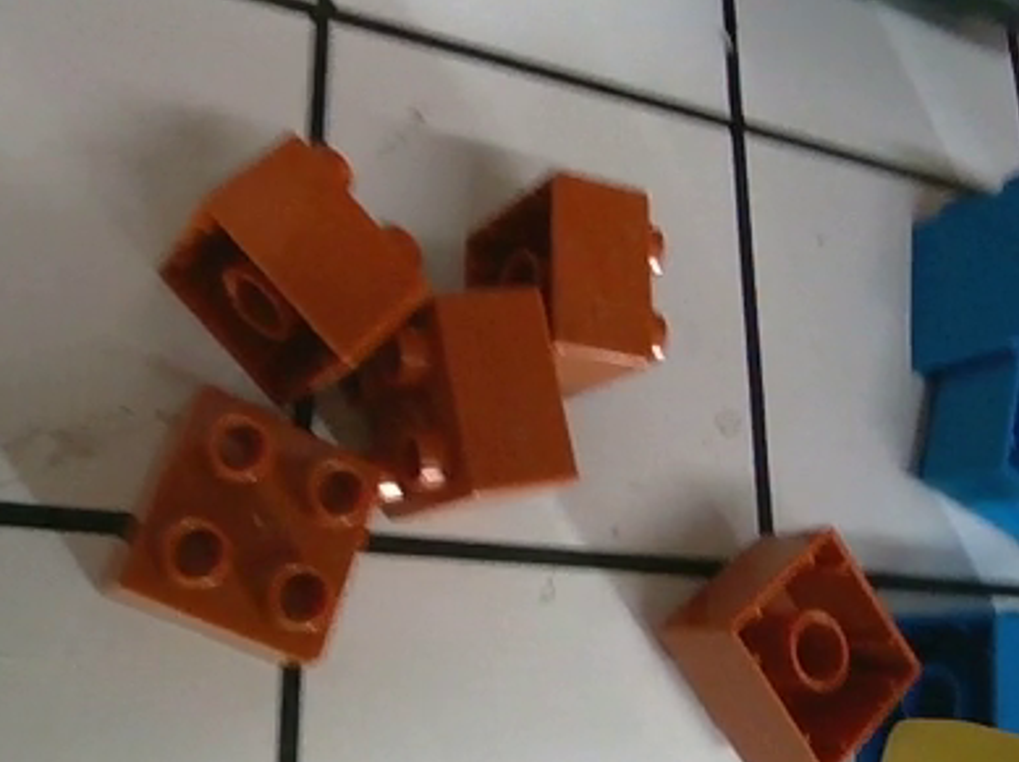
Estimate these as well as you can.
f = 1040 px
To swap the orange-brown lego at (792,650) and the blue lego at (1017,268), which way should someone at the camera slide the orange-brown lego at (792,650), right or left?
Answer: Right
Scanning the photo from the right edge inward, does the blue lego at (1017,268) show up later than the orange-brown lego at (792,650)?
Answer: No
